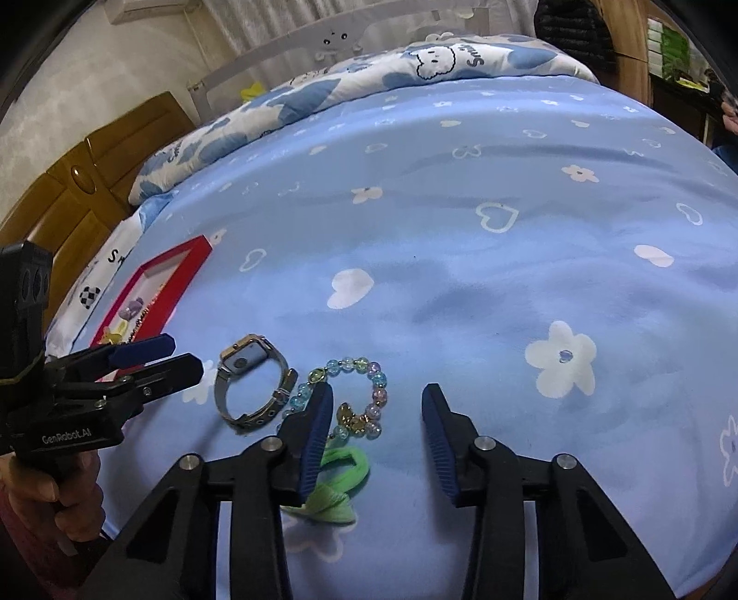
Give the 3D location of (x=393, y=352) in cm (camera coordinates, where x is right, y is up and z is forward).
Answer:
(1.1, -2.0, 15.8)

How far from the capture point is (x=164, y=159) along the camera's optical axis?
2.862ft

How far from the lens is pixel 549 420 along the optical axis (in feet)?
0.337

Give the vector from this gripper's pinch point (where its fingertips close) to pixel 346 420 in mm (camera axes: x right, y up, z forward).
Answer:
(-16, -17, 10)

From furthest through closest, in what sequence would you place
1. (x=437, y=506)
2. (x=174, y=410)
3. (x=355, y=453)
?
1. (x=174, y=410)
2. (x=355, y=453)
3. (x=437, y=506)

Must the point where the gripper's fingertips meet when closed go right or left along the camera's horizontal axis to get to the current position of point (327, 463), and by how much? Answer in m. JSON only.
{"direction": "left", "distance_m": 0.024}

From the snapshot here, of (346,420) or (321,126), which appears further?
(321,126)

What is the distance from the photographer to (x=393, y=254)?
0.215 metres

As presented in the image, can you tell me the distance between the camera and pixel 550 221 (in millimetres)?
190

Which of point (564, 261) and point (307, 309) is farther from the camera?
point (307, 309)

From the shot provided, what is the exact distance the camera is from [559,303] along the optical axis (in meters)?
0.134

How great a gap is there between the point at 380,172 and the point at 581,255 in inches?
9.83

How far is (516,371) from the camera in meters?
0.123

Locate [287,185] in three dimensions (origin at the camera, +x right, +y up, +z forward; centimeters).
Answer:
(-13.4, 20.0, 38.8)

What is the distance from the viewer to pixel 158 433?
0.554 feet

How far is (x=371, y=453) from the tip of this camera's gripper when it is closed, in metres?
0.029

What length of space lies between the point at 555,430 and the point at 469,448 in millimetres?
58

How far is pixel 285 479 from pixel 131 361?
0.184 metres

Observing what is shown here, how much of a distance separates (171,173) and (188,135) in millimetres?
260

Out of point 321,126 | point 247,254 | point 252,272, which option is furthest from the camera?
point 321,126

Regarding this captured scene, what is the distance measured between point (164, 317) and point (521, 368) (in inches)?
13.78

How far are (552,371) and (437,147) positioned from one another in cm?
32.8

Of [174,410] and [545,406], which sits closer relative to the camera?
[545,406]

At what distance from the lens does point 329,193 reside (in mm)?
322

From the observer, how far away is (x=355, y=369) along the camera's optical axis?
6.32 inches

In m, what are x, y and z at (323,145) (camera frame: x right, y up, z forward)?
(-0.098, 0.329, 0.471)

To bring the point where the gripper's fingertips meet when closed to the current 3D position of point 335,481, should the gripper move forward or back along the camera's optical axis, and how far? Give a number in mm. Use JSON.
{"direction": "back", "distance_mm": 20}
